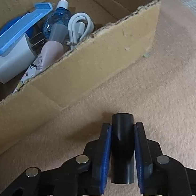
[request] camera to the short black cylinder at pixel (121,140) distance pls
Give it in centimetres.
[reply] 11 centimetres
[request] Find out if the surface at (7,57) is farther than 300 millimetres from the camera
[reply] no
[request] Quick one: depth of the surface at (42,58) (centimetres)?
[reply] 12 centimetres
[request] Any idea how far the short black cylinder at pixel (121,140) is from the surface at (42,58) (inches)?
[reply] 3 inches
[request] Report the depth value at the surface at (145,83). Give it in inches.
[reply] 6 inches
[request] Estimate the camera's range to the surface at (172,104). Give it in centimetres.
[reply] 13 centimetres
